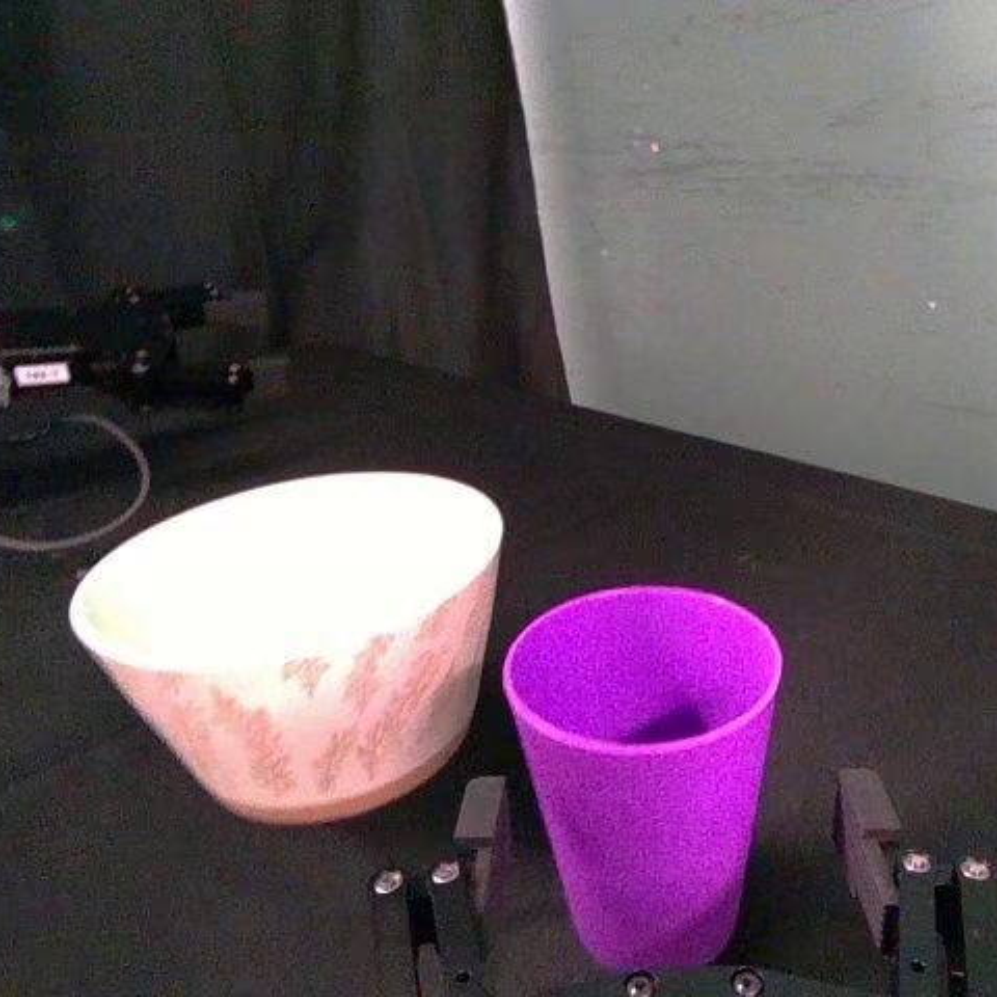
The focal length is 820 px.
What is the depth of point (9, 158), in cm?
72.3
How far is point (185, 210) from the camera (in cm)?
82.4
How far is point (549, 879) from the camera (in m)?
0.236
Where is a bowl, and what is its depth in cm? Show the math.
Pixel: (308, 705)
Opposite edges: (124, 697), (493, 605)
Apparent size = sqrt((493 - 124)**2 + (697 - 605)**2) = 380 px
Real size ~ 10.6 cm
Depth = focal length * real size / apparent size = 820 * 10.6 / 380 = 22.9 cm
